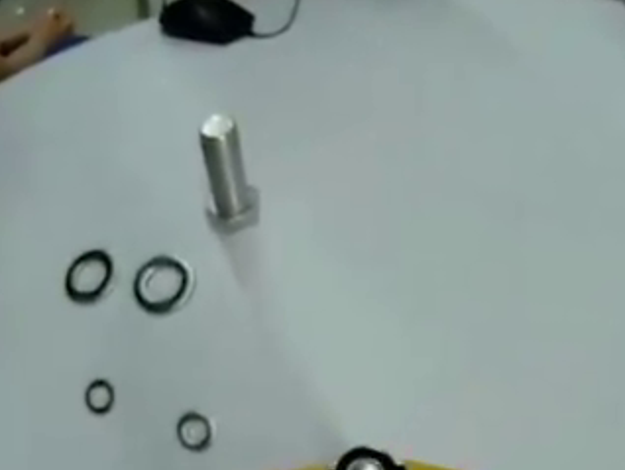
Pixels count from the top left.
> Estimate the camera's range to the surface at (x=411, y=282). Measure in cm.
The surface at (x=411, y=282) sits about 22.3 cm away.
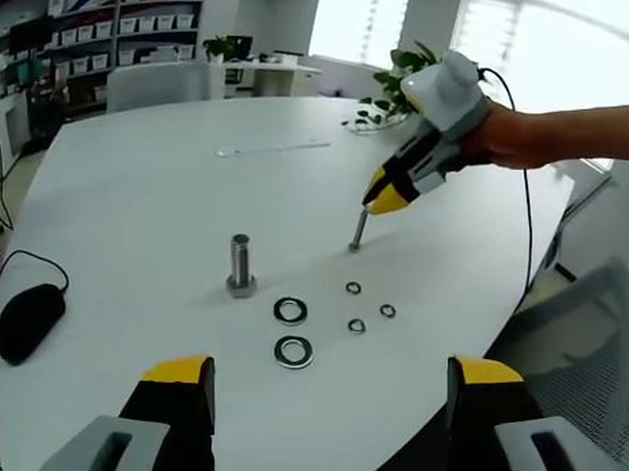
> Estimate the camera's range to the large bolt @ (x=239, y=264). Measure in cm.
The large bolt @ (x=239, y=264) sits about 28.2 cm away.
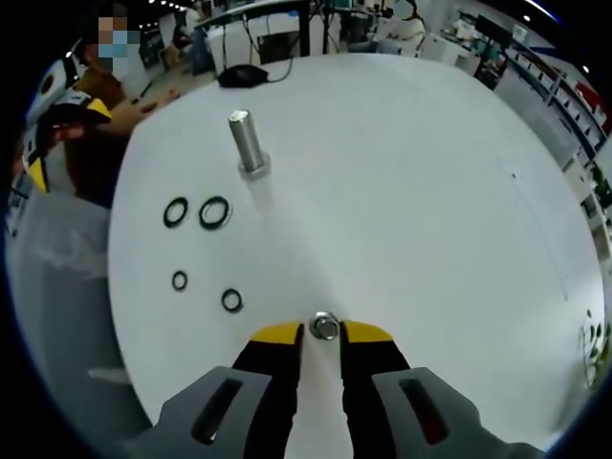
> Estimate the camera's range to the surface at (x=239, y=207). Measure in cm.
The surface at (x=239, y=207) sits about 17.6 cm away.
